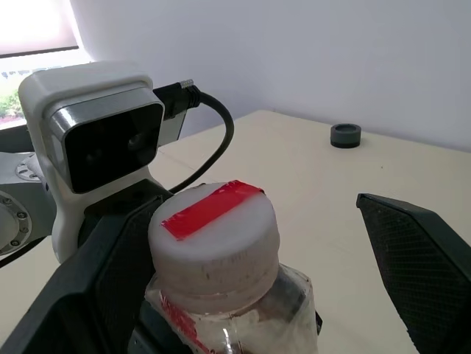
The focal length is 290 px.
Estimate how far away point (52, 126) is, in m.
0.099
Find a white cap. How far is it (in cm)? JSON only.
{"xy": [219, 269], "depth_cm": 7.6}
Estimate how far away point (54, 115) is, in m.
0.098
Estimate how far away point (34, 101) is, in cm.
9.8
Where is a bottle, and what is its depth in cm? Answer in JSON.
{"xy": [221, 289], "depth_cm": 7.9}
